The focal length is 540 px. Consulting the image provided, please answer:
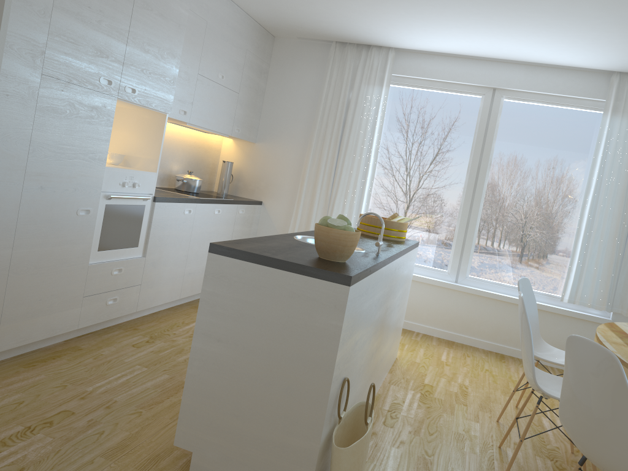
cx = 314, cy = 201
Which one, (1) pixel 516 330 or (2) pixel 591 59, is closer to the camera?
(2) pixel 591 59

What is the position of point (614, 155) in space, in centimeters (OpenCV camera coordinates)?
(264, -40, 477)

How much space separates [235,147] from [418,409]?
352 cm

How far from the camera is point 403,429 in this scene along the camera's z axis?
303 centimetres

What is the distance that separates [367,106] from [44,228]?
11.0 ft

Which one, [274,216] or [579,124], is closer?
[579,124]

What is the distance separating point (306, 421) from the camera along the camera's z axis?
2.07m

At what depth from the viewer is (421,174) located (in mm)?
5431

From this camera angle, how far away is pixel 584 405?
1.95m

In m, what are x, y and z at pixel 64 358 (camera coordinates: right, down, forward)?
(-1.44, 0.91, 3.13)

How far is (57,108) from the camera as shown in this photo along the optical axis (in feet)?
9.44

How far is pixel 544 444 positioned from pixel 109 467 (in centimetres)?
242

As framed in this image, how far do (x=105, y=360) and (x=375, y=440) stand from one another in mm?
1630

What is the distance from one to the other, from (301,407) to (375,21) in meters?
3.49

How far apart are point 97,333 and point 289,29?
3.35m

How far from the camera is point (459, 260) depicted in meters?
5.33

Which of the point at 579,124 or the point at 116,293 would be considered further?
the point at 579,124

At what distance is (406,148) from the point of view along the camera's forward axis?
5.48 meters

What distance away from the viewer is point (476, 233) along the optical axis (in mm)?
5253

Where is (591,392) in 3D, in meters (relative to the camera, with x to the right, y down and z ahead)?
(0.98, 0.67, 1.91)

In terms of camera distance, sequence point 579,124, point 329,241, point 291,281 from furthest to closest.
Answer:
point 579,124 → point 329,241 → point 291,281

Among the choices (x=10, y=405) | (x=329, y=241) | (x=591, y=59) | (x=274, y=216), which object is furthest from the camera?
(x=274, y=216)

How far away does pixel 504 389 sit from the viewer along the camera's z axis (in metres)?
4.05
